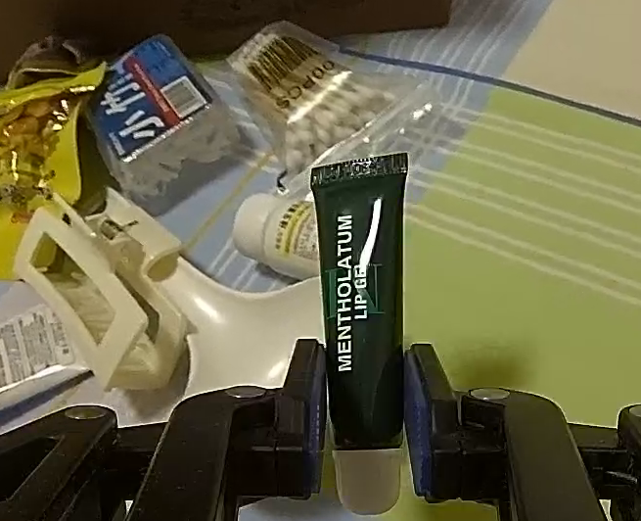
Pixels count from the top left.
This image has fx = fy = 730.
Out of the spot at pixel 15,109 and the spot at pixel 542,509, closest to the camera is the spot at pixel 542,509.
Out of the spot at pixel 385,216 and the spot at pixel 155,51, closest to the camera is the spot at pixel 385,216.
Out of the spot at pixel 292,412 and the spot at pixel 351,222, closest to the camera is the spot at pixel 292,412.
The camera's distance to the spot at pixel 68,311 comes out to 26 cm.
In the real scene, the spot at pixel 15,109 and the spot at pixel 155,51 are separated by 8 cm, point to point.
